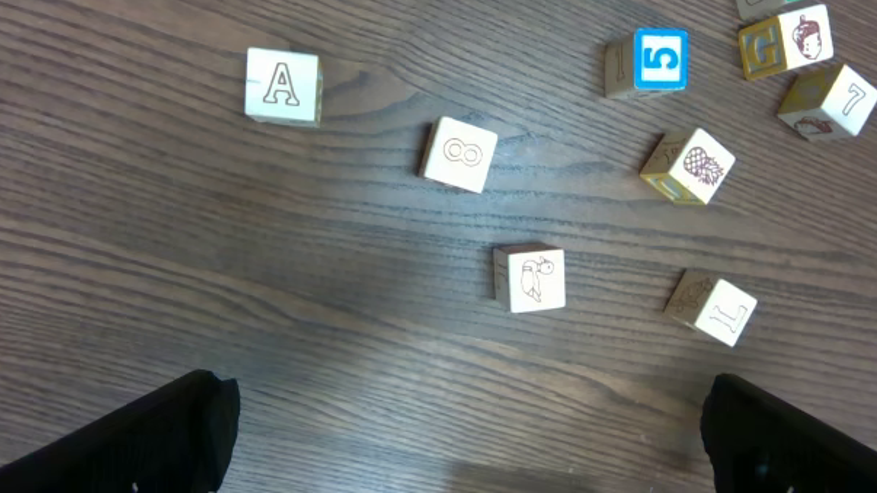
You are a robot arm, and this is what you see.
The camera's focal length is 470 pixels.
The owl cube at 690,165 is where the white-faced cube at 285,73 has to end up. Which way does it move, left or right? right
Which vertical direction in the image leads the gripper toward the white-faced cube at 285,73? up
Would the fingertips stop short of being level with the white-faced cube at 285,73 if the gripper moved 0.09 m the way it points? Yes.
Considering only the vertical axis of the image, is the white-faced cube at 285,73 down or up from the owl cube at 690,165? up
